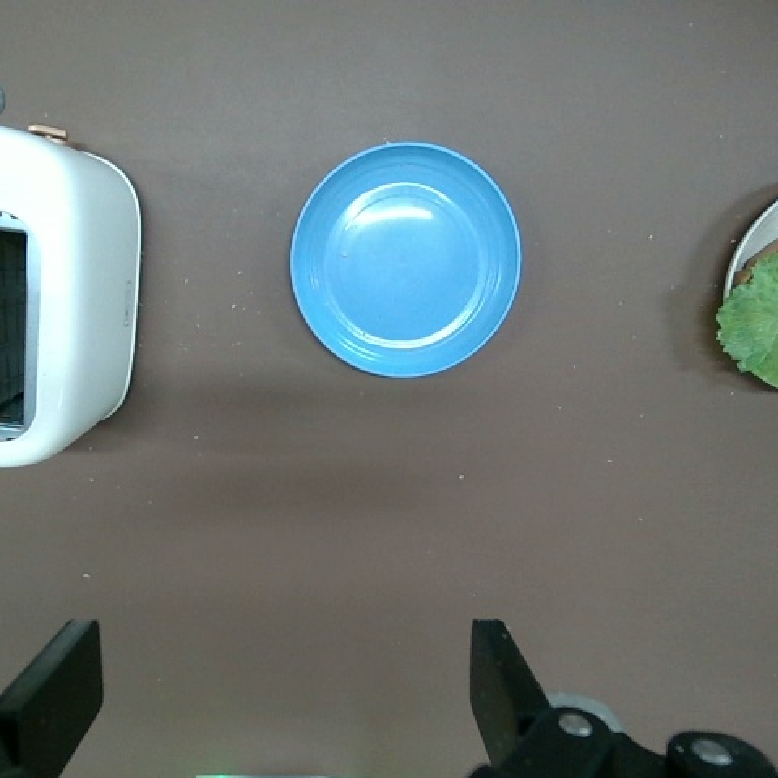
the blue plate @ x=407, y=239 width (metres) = 0.20
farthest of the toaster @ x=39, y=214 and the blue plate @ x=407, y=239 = blue plate
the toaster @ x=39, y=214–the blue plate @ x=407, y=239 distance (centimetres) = 30
